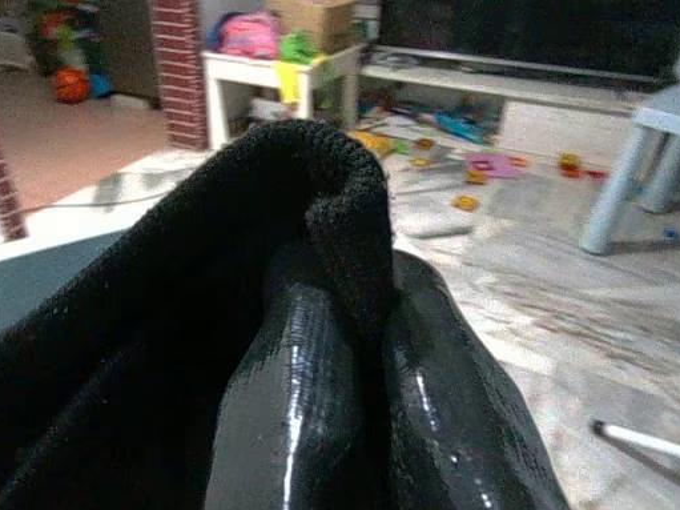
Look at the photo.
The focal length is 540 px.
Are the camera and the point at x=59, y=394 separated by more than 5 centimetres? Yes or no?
yes
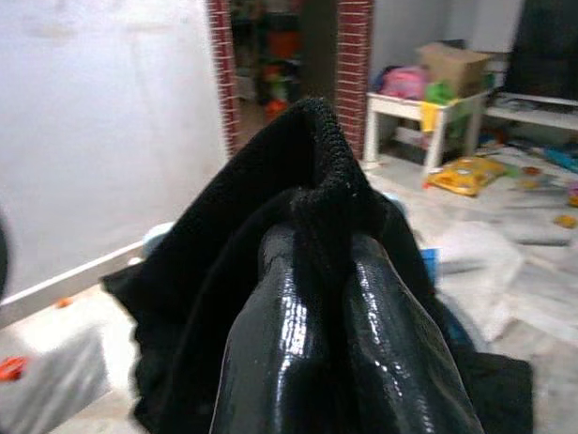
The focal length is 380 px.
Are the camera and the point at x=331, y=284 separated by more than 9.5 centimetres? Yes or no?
no
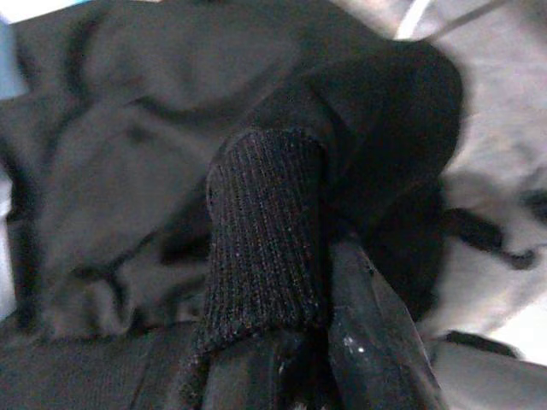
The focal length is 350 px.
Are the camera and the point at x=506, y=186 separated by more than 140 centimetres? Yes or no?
no
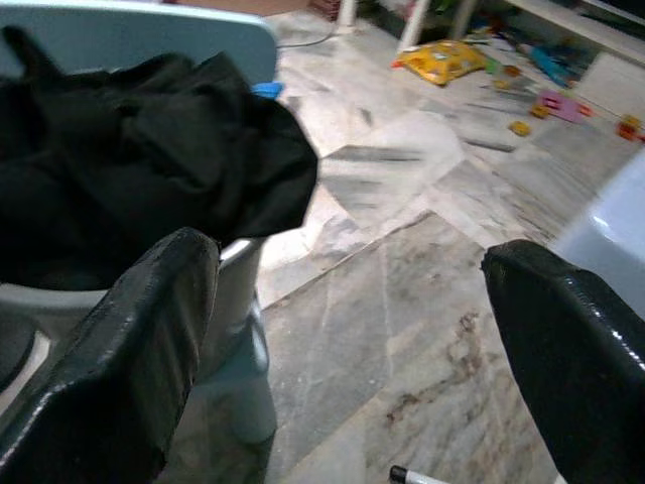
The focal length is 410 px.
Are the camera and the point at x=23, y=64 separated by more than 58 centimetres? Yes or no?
no
